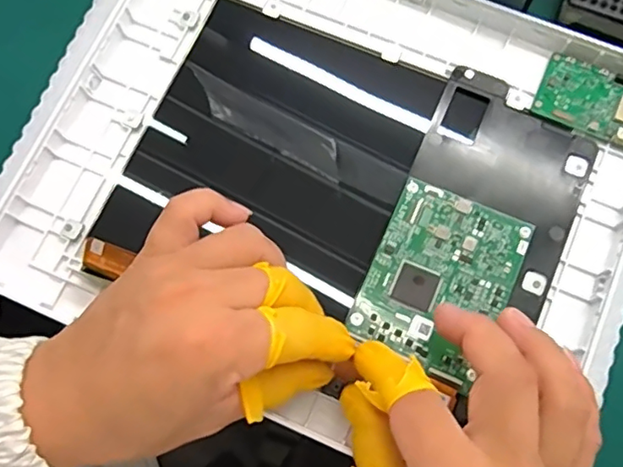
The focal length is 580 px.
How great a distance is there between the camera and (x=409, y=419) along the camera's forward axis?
0.219 m

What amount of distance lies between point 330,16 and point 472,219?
0.147 m

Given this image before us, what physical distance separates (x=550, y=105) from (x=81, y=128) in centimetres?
26.4

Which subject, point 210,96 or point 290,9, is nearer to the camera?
point 290,9

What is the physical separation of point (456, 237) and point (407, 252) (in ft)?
0.086

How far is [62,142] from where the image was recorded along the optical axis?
330 millimetres

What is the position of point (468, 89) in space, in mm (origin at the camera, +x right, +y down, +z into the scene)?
(88, -80, 326)

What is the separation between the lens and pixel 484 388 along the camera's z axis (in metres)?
0.224

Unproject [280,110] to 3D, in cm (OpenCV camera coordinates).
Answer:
(-6.4, -25.2, 120.8)

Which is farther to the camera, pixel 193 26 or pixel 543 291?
pixel 193 26

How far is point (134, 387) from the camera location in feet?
0.692

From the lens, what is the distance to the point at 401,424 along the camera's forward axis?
0.220 meters

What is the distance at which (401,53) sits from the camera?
13.14 inches

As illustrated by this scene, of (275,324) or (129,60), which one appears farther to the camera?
(129,60)

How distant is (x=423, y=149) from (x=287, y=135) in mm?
939

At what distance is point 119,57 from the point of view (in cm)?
34.6

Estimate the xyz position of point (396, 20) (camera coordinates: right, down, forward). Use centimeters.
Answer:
(4.9, -12.3, 34.3)

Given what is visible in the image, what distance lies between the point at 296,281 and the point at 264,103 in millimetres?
996

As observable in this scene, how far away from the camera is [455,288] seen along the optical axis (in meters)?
0.290

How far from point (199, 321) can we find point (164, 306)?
1.5 centimetres

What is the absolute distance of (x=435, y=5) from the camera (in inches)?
13.40

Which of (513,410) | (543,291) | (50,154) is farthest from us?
(50,154)

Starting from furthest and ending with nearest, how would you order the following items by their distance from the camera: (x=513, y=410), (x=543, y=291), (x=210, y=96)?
(x=210, y=96) > (x=543, y=291) > (x=513, y=410)
